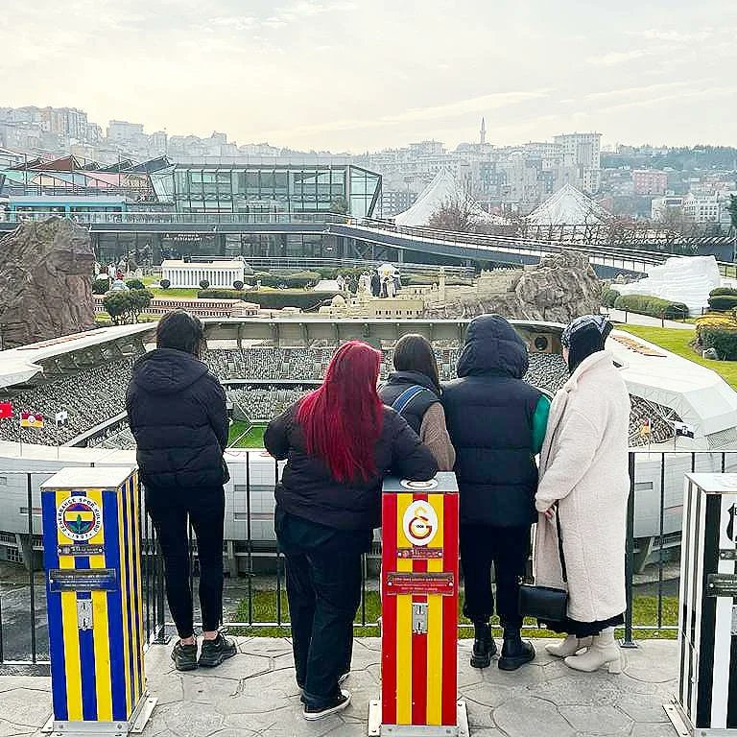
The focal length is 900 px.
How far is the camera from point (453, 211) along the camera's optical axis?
67938 millimetres

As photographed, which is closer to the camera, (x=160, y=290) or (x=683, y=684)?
(x=683, y=684)

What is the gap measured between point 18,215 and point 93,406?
4828 centimetres

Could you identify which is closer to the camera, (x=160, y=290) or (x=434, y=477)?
(x=434, y=477)

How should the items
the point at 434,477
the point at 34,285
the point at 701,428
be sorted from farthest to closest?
the point at 34,285, the point at 701,428, the point at 434,477

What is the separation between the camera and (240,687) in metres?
4.19

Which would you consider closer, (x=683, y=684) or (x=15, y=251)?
(x=683, y=684)

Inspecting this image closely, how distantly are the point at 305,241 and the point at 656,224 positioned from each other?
28529mm

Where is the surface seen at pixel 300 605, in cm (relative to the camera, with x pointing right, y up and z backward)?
(-30, -104, -397)

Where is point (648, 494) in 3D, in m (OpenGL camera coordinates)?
(3.06, -1.38, -9.84)

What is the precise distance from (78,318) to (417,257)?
34381 millimetres

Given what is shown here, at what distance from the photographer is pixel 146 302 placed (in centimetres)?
3014

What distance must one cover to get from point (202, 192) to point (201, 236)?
21.2ft

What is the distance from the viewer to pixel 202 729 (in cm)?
384

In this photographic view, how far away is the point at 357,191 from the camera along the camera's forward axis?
67.1 m

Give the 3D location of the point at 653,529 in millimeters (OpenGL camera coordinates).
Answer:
(3102, -1747, -9781)

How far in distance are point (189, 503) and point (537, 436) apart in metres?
1.62

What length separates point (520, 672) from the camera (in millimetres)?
4293

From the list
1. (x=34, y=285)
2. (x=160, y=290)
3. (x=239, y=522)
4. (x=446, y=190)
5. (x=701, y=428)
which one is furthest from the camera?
(x=446, y=190)

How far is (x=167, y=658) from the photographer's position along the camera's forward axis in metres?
4.50

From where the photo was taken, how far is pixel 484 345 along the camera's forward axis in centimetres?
409

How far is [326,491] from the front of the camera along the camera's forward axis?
373 cm

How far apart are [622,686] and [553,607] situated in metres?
0.52
